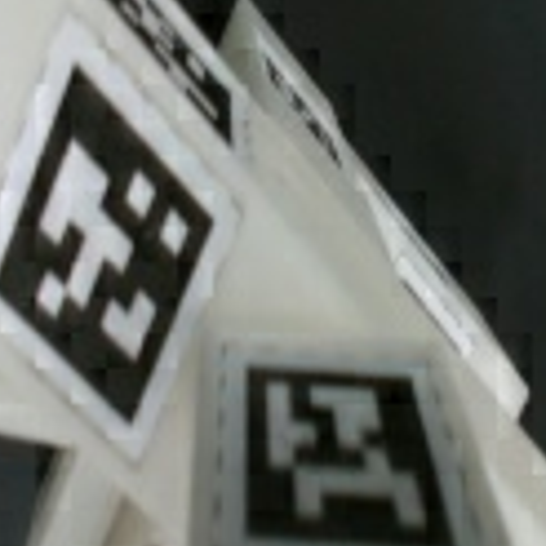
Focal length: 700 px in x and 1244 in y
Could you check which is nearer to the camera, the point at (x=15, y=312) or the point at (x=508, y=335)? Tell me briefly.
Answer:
The point at (x=15, y=312) sits closer.
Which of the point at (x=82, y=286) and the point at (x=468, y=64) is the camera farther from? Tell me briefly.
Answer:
It's the point at (x=468, y=64).
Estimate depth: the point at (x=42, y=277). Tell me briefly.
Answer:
I'd estimate 9.9 centimeters.
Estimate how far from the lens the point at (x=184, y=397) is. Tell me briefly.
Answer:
10.4 centimeters.
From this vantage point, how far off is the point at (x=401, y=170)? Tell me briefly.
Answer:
I'd estimate 19.6 centimeters.
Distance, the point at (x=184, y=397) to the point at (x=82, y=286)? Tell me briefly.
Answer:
Roughly 1.7 centimeters.
